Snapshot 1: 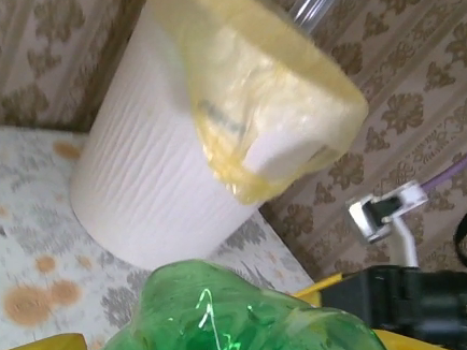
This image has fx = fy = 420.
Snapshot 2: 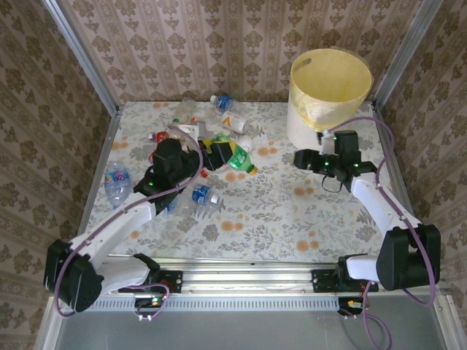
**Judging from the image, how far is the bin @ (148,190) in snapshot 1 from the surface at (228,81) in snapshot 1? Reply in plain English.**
The bin @ (148,190) in snapshot 1 and the surface at (228,81) in snapshot 1 sit about 15.1 centimetres from each other.

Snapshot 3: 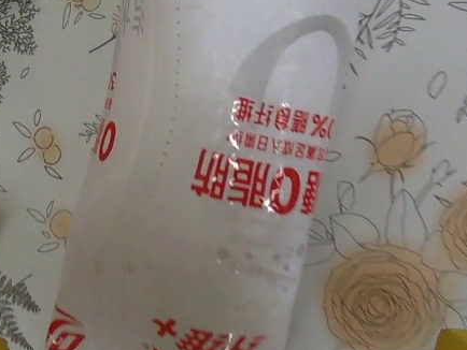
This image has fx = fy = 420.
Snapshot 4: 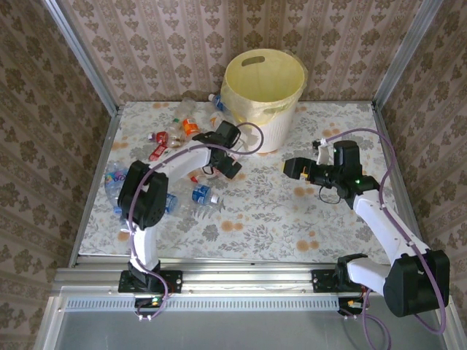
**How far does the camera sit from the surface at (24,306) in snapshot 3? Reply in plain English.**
Relative to the camera, the surface at (24,306) in snapshot 3 sits at a depth of 17.9 centimetres.

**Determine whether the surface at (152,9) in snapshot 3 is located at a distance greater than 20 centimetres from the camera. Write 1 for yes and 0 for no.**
0

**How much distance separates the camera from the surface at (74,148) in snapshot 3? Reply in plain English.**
The surface at (74,148) in snapshot 3 is at a depth of 17.0 centimetres.

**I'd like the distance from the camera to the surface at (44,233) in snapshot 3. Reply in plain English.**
Along the camera's viewing axis, the surface at (44,233) in snapshot 3 is 17.6 centimetres out.

